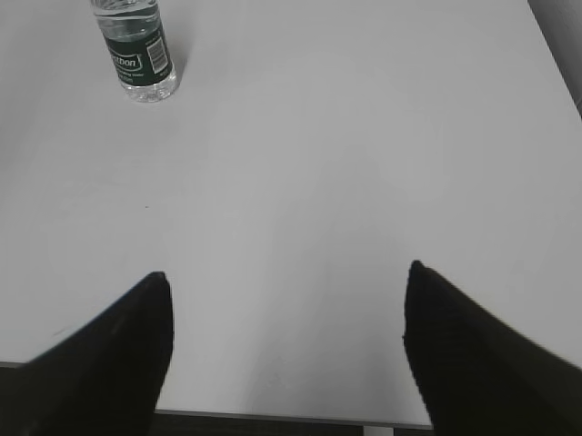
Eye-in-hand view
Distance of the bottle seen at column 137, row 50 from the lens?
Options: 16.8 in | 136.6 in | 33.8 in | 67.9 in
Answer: 16.8 in
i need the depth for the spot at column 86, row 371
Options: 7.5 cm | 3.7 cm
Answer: 7.5 cm
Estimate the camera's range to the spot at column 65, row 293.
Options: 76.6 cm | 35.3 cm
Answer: 35.3 cm
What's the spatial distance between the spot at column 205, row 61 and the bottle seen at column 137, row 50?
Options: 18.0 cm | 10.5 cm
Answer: 10.5 cm
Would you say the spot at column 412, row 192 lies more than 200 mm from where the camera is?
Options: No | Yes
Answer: Yes
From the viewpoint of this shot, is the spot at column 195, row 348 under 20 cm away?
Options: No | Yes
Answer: No
